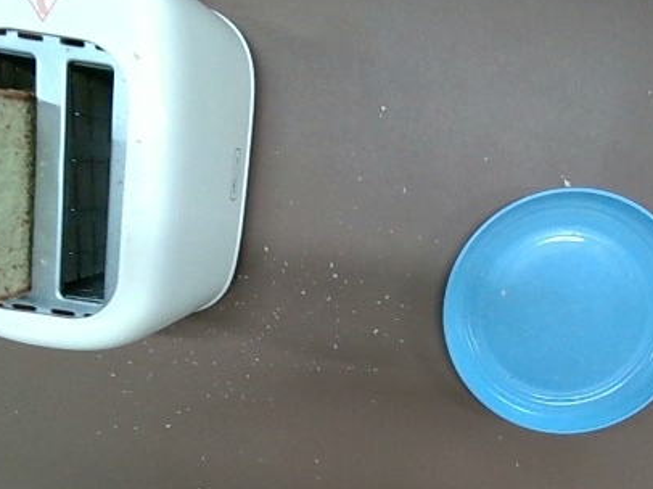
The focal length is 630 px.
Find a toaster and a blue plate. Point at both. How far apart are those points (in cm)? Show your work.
Toaster: pixel (139, 74), depth: about 32.2 cm
Blue plate: pixel (571, 290), depth: about 50.4 cm
Offset across the image: about 28.9 cm
Depth offset = 50.4 - 32.2 = 18.2 cm
Total distance = sqrt(offset across the image^2 + depth offset^2) = sqrt(28.9^2 + 18.2^2) = 34.2 cm
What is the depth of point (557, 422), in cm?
51.5
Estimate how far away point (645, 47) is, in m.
0.473
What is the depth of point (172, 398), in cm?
53.0
